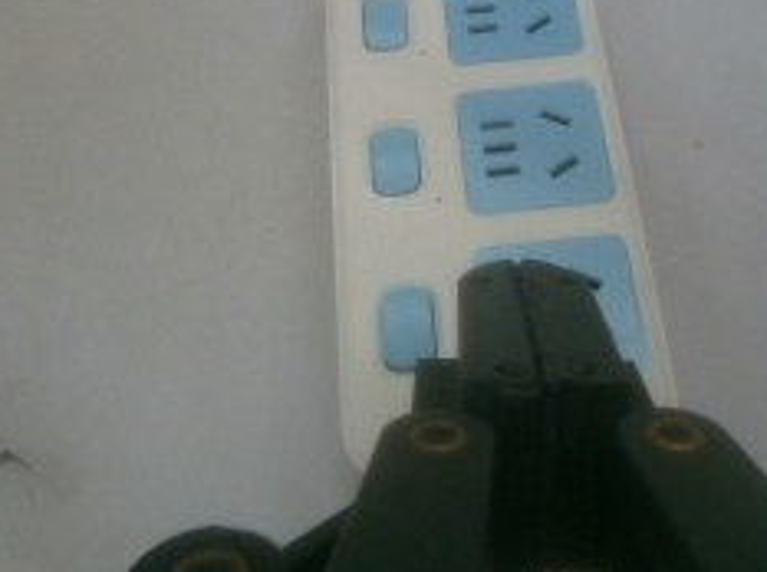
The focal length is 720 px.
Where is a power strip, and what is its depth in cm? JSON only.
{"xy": [482, 162], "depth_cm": 16.8}
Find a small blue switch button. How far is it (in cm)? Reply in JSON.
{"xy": [393, 146], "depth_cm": 17.1}
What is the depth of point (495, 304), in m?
0.10
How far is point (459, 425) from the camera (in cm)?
7.3
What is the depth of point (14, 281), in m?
0.19
